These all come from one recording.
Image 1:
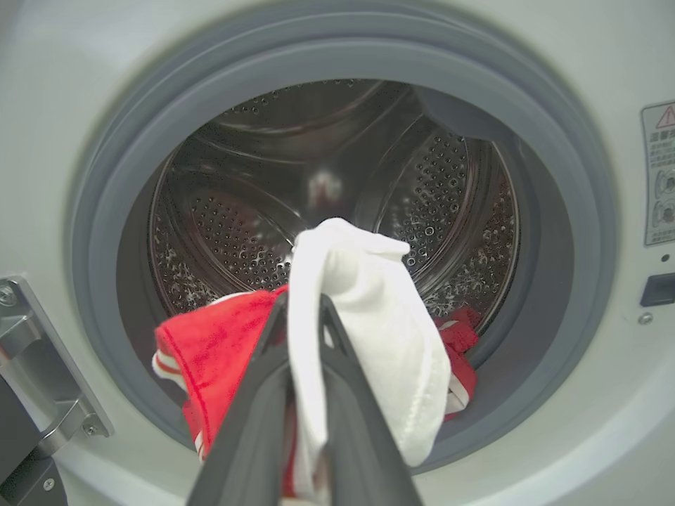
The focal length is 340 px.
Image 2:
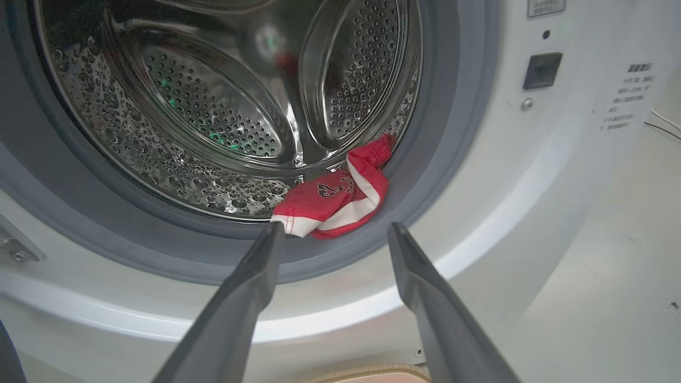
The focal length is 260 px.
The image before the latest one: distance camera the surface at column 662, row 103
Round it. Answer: Roughly 6 inches.
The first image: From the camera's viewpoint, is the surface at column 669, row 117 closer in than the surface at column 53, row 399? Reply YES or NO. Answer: YES
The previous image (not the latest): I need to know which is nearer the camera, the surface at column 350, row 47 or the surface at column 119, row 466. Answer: That would be the surface at column 350, row 47.
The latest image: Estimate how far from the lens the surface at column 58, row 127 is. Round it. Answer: Depth: 7 inches.
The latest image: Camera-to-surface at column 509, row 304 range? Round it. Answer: Roughly 12 inches from the viewpoint.
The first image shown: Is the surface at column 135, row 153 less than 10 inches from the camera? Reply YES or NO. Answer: YES
